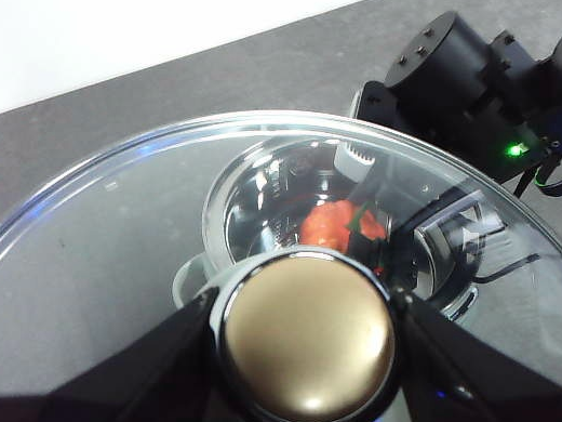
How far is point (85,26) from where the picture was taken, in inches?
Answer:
28.7in from the camera.
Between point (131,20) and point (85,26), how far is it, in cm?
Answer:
About 6.7cm apart.
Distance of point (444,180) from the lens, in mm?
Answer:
196mm.
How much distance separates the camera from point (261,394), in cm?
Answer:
About 9.9cm from the camera.
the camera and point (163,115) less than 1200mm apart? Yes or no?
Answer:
yes
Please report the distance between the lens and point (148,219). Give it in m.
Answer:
The camera is 0.196m from point (148,219).
